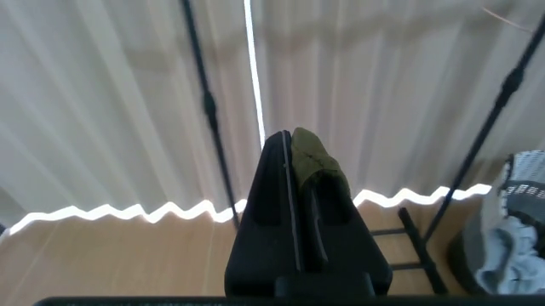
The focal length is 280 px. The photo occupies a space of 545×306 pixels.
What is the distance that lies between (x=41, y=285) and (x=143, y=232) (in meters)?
0.440

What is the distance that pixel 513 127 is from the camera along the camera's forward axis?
3.460ft

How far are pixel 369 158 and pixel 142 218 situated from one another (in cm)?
111.4

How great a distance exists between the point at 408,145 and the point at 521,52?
440mm

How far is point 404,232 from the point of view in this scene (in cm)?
121.2

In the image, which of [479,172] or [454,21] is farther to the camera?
[479,172]

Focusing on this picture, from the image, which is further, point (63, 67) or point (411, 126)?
point (411, 126)

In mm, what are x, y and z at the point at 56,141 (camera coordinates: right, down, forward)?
(-832, -32, 1067)

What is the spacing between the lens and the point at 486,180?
1.259 m

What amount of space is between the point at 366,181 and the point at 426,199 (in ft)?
1.057

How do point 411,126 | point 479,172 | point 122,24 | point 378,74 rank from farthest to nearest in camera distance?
point 479,172
point 411,126
point 378,74
point 122,24

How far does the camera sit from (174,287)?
43.75 inches

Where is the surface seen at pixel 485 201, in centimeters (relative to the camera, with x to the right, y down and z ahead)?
(71.3, 17.3, 90.1)

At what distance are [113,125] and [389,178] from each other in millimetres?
1150

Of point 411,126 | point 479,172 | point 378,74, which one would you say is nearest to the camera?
point 378,74

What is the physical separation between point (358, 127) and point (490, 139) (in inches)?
22.06

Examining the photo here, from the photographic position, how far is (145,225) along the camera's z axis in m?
1.338

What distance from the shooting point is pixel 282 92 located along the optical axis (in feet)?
3.075

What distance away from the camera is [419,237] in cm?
116.8

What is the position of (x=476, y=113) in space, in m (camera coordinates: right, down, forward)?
(0.757, -0.133, 1.003)

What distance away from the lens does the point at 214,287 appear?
1102 millimetres

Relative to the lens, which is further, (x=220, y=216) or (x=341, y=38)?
(x=220, y=216)

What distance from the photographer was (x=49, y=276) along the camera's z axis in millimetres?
1185
